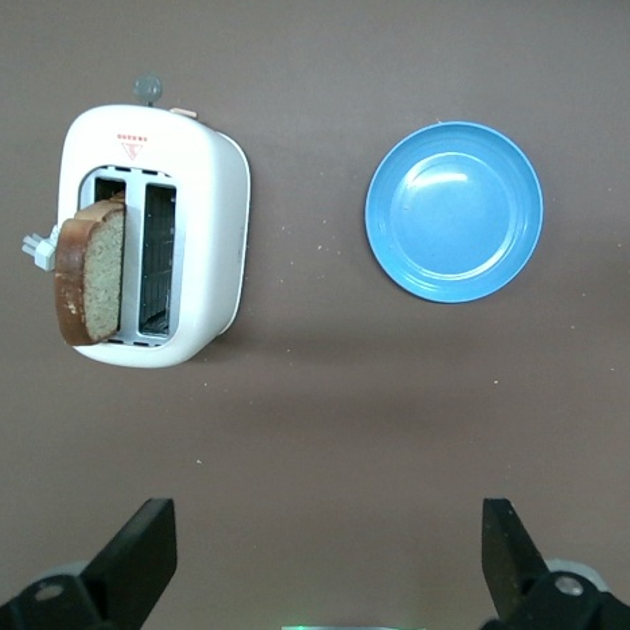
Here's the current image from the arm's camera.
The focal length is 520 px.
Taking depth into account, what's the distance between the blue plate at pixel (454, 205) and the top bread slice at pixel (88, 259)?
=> 15.1 inches
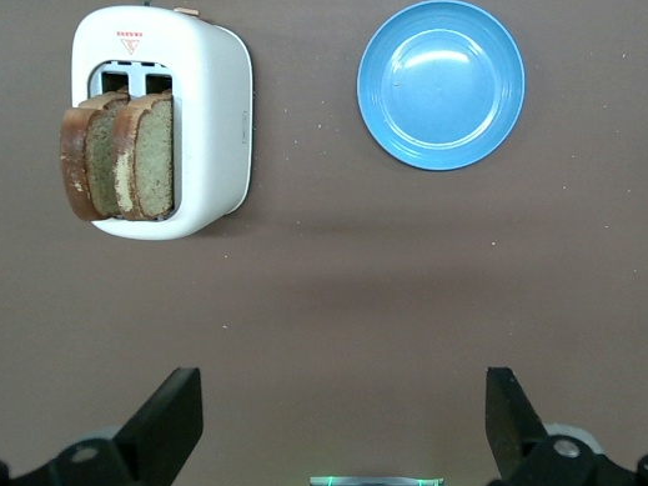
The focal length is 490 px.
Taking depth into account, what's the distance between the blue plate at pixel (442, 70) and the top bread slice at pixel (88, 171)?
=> 15.5 inches
